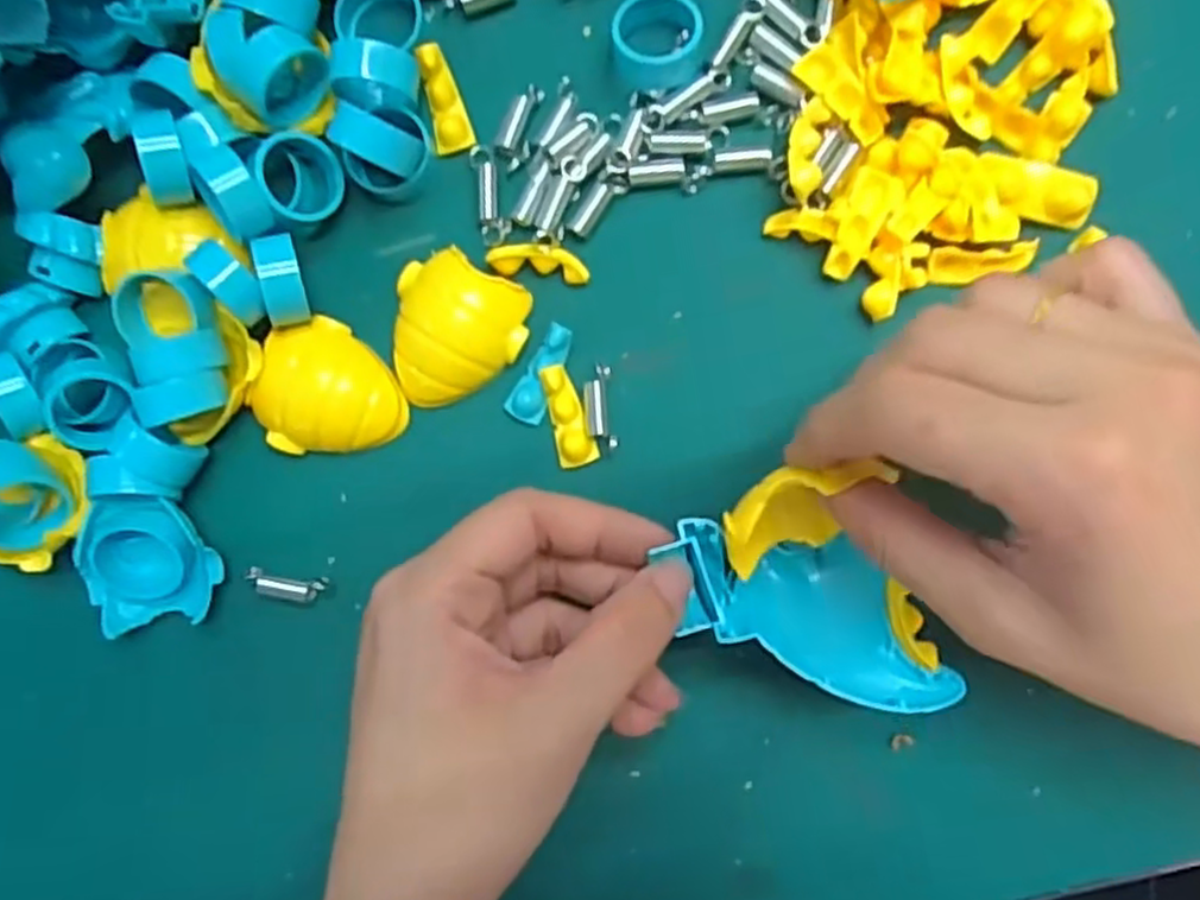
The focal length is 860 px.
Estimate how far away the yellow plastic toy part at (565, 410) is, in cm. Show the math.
Endpoints: (556, 364), (581, 466)
Actual span ≈ 3.0 cm
Span in the image = √((581 - 556)² + (466 - 364)²) = 105 px
Depth = focal length × actual span / span in the image = 860 × 3.0 / 105 = 24.6 cm
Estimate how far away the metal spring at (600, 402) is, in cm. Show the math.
Endpoints: (597, 364), (605, 450)
Actual span ≈ 2.5 cm
Span in the image = √((605 - 597)² + (450 - 364)²) = 86 px
Depth = focal length × actual span / span in the image = 860 × 2.5 / 86 = 25.0 cm
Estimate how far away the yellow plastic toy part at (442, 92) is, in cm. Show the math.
Endpoints: (431, 41), (457, 154)
Actual span ≈ 3.4 cm
Span in the image = √((457 - 431)² + (154 - 41)²) = 116 px
Depth = focal length × actual span / span in the image = 860 × 3.4 / 116 = 25.2 cm
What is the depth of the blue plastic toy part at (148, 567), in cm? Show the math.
Endpoints: (74, 563), (224, 564)
Actual span ≈ 4.4 cm
Span in the image = √((224 - 74)² + (564 - 563)²) = 150 px
Depth = focal length × actual span / span in the image = 860 × 4.4 / 150 = 25.2 cm
